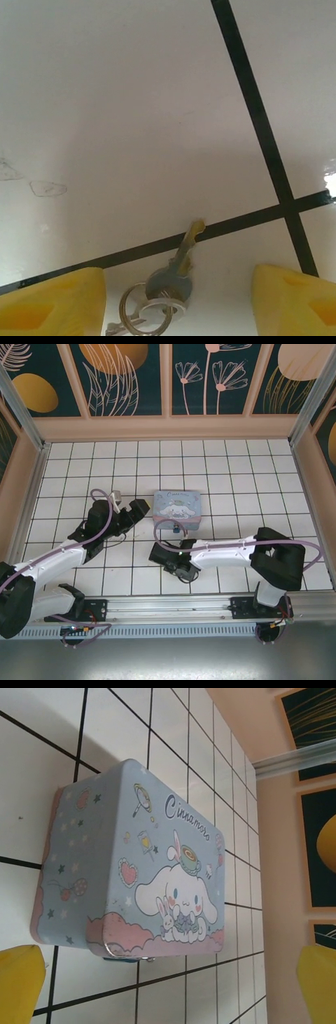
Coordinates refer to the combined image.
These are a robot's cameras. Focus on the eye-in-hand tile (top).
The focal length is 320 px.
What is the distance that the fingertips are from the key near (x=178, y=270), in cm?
0.3
